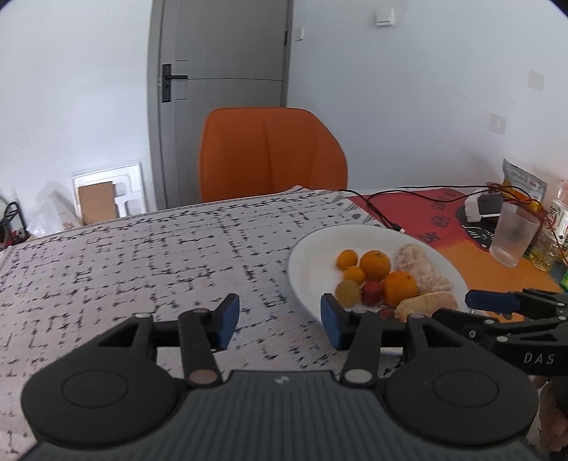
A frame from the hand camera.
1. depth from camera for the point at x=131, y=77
1106 mm.
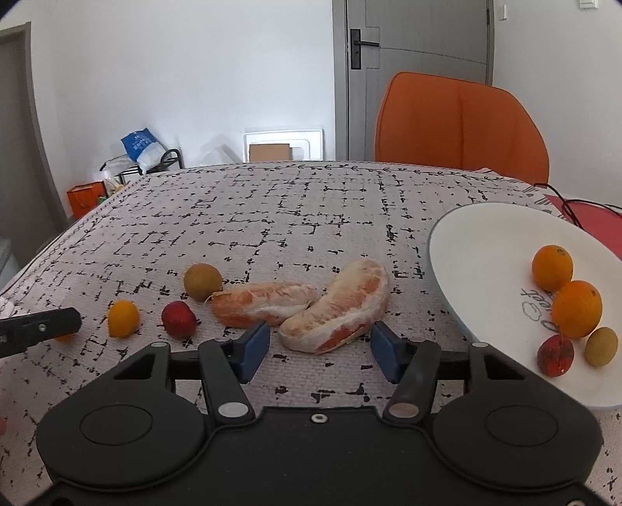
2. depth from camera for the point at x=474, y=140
606 mm.
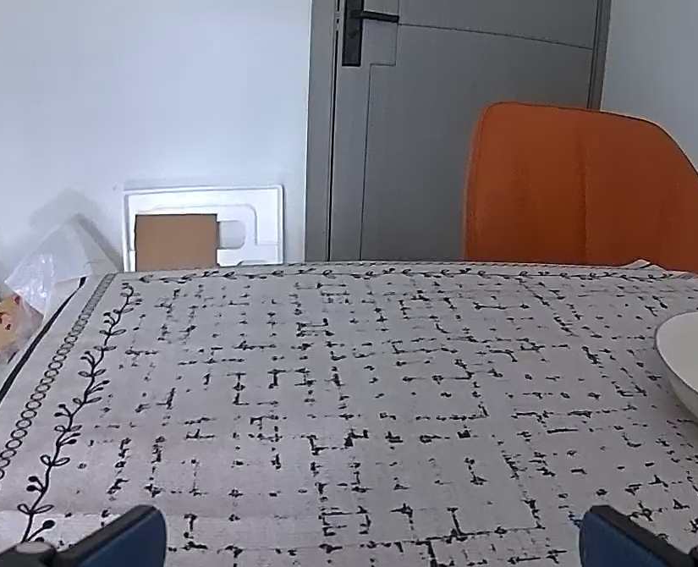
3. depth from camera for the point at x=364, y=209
1850 mm.
